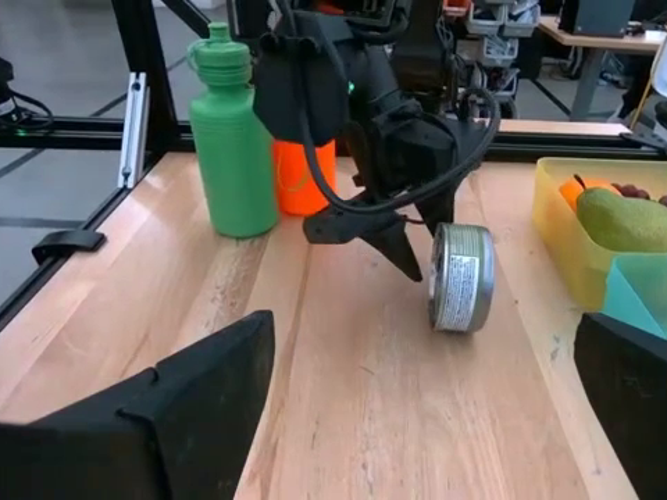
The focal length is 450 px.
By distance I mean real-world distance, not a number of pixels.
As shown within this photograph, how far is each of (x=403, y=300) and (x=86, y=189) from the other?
2.326 meters

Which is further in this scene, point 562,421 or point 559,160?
point 559,160

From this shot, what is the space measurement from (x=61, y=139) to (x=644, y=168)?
75.3 centimetres

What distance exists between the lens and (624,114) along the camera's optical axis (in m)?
2.166

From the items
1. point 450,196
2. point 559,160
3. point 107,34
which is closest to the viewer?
point 450,196

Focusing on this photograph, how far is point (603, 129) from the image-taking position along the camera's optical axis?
703 millimetres

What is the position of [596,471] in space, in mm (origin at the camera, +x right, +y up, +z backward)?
(162, -137, -260)

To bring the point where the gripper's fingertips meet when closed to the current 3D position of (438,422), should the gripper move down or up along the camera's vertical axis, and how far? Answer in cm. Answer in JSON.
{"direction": "down", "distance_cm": 9.6}

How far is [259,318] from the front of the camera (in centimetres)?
10.0

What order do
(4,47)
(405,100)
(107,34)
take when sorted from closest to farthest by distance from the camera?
(405,100) < (4,47) < (107,34)

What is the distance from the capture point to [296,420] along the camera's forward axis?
30.1cm

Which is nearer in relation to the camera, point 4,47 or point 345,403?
point 345,403

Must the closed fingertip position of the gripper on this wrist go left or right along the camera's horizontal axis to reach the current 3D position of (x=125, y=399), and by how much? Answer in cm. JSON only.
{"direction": "left", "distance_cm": 5.1}

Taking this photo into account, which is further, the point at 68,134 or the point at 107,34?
the point at 107,34

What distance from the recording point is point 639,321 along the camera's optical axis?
0.286 m

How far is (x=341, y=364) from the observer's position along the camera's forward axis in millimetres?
338

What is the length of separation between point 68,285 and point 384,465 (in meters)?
0.319

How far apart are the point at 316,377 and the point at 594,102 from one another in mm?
2781

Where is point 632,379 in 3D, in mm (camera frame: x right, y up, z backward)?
(56, -24, -78)

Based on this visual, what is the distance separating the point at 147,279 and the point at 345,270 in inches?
7.05

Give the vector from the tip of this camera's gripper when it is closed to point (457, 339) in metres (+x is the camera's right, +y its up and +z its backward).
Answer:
(0.079, -0.053, -0.247)

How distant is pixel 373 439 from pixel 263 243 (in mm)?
243

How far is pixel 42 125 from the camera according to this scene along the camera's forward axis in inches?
27.10

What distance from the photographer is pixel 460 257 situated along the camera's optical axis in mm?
313

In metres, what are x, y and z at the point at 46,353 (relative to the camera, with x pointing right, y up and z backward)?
(-0.213, -0.077, -0.356)

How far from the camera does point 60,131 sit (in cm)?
68.0

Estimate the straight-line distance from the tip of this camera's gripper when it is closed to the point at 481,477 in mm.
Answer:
206
